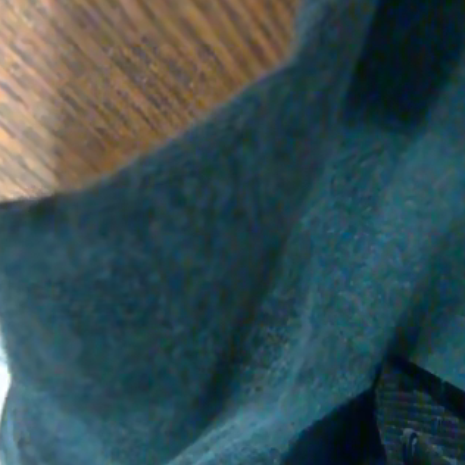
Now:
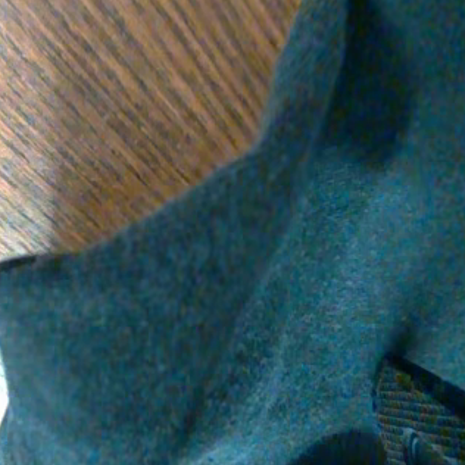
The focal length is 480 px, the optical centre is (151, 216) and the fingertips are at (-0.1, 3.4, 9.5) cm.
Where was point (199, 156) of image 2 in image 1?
[214, 95]
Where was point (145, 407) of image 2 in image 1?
[159, 373]
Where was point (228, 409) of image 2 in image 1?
[253, 374]
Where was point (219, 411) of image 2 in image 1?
[243, 376]
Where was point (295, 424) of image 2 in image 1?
[322, 388]
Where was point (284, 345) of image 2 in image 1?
[311, 303]
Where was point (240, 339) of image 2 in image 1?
[266, 297]
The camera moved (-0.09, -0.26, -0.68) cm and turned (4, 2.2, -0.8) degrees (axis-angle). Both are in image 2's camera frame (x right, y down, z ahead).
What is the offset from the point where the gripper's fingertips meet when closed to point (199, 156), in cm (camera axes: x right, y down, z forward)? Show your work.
Same point in image 1: (214, 95)
Lens distortion: small
With the camera's turn undone = (214, 95) rotated by (-4, -2.2, 0.8) degrees = (196, 131)
Parallax in y = 131 - 156 = -25 px
Pixels from centre = 131 - 216 = -85 px
Depth = (focal length × move down - pixels from centre × move ahead) / parallax = (480 × (-0.26) - (-85) × (-0.68)) / (-25) = (-124.8 - 57.8) / (-25) = -182.6 / (-25) = 7.3 cm
Right of the camera = (x - centre x) × depth / focal length = (199 - 151) × 7.3 / 480 = 0.7 cm
Down from the camera = (y - centre y) × depth / focal length = (156 - 216) × 7.3 / 480 = -0.9 cm
From the fingertips = (right, down, depth) - fingertips = (0.7, -0.9, 7.3) - (-0.1, 3.4, 9.5) = (0.8, -4.3, -2.2) cm
Between the fingers? no
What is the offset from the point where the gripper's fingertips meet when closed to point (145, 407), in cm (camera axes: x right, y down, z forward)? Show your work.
Same point in image 1: (159, 373)
Lens distortion: small
With the camera's turn undone = (159, 373) rotated by (-4, -2.2, 0.8) degrees = (138, 411)
Parallax in x = 138 - 145 = -7 px, too small to triangulate
Depth by eye ≈ 8.9 cm
Right of the camera = (x - centre x) × depth / focal length = (145 - 151) × 8.9 / 480 = -0.1 cm
Down from the camera = (y - centre y) × depth / focal length = (407 - 216) × 8.9 / 480 = 3.5 cm
From the fingertips = (right, down, depth) - fingertips = (-0.1, 3.5, 8.9) - (-0.1, 3.4, 9.5) = (0.0, 0.1, -0.6) cm
Between the fingers? yes
